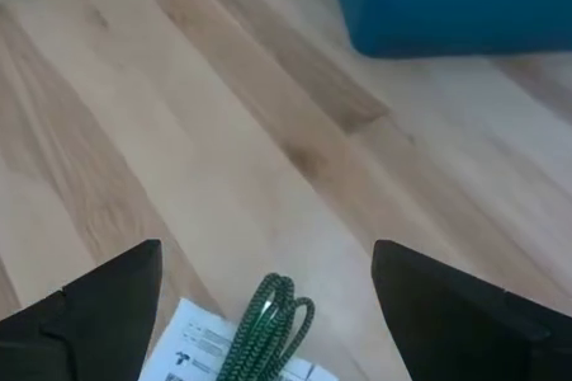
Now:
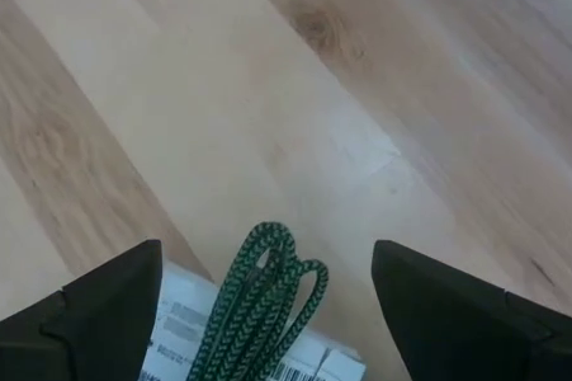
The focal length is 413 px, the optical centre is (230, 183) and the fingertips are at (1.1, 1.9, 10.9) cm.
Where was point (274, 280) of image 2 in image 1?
[280, 309]
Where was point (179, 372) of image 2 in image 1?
[207, 380]
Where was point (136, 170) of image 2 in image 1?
[175, 240]
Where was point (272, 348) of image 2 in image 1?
[275, 362]
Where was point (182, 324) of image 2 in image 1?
[211, 344]
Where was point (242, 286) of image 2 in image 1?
[257, 316]
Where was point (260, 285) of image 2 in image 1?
[269, 314]
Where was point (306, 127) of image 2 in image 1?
[295, 221]
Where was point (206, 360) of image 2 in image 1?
[228, 370]
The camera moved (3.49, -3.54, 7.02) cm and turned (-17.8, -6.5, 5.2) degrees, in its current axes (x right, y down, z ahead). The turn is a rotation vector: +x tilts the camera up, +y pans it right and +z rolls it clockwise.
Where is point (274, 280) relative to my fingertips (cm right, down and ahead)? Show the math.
Match in image 1: (280, 309)
Lens distortion: small
Corrected for the turn = (280, 309) rotated by (17.8, 6.5, -5.2) degrees = (331, 171)
Shift in y = 171 - 280 = -109 px
Pixels from centre = 171 - 183 = -12 px
Depth = (focal length * move down - pixels from centre * move ahead) / shift = (413 * (-3.54) - (-12) * 7.02) / (-109) = (-1462.02 - (-84.24)) / (-109) = -1377.78 / (-109) = 12.6 cm
Right of the camera = (x - centre x) * depth / focal length = (274 - 230) * 12.6 / 413 = 1.3 cm
Down from the camera = (y - centre y) * depth / focal length = (280 - 183) * 12.6 / 413 = 3.0 cm
From the fingertips = (right, down, depth) - fingertips = (1.3, 3.0, 12.6) - (1.1, 1.9, 10.9) = (0.2, 1.1, 1.7) cm
Is that point where the fingertips would close? maybe
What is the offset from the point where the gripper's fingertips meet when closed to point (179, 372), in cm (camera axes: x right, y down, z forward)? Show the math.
Match in image 1: (207, 380)
Lens distortion: small
Corrected for the turn = (207, 380) rotated by (17.8, 6.5, -5.2) degrees = (265, 238)
Shift in y = 238 - 372 = -134 px
Pixels from centre = 238 - 183 = 55 px
Depth = (focal length * move down - pixels from centre * move ahead) / shift = (413 * (-3.54) - 55 * 7.02) / (-134) = (-1462.02 - 386.1) / (-134) = -1848.12 / (-134) = 13.8 cm
Right of the camera = (x - centre x) * depth / focal length = (179 - 230) * 13.8 / 413 = -1.7 cm
Down from the camera = (y - centre y) * depth / focal length = (372 - 183) * 13.8 / 413 = 6.3 cm
From the fingertips = (right, down, depth) - fingertips = (-1.7, 6.3, 13.8) - (1.1, 1.9, 10.9) = (-2.8, 4.4, 2.9) cm
Is that point where the fingertips would close? no
